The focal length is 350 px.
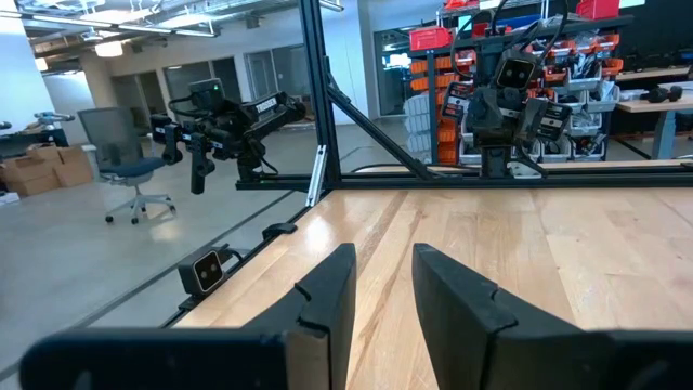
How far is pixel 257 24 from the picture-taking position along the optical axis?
15.910ft

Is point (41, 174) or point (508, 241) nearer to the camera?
point (508, 241)

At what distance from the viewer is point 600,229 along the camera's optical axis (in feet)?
1.614

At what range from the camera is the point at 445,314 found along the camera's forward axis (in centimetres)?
7.8

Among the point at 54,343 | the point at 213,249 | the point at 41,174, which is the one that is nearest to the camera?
the point at 54,343

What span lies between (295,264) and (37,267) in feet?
9.840

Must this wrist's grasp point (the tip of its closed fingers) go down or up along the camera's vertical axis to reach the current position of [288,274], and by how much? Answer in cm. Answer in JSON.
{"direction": "down", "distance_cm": 8.9}

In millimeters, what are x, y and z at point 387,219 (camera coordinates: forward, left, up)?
(615, -68, -40)

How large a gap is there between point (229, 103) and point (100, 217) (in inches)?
138.22

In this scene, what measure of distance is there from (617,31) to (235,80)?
453.5 cm

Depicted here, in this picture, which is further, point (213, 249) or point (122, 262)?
point (122, 262)

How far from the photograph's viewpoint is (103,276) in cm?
226.1

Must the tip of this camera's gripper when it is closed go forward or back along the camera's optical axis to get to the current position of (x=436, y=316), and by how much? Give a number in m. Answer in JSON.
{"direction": "back", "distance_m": 0.026}

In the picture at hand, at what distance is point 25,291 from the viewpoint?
7.194 feet

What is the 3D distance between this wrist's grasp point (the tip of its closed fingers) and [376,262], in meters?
0.379

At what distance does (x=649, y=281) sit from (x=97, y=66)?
246.50 inches

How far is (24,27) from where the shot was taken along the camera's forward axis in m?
4.429

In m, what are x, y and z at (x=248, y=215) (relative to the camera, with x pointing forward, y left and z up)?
(3.041, 0.865, -0.163)

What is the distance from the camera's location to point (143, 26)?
4.729 metres

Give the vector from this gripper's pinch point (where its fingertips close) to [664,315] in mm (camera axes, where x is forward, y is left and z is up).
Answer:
(216, -285, -93)

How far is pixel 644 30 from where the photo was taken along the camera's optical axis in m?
2.368

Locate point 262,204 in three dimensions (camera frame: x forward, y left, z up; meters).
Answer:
(3.287, 0.802, -0.075)

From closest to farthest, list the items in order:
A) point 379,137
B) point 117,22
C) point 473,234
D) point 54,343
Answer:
point 54,343 < point 473,234 < point 379,137 < point 117,22

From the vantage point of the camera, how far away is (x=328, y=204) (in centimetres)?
72.3

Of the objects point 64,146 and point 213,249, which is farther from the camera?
point 64,146

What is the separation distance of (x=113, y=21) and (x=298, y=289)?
19.701 ft

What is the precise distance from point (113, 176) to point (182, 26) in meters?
2.891
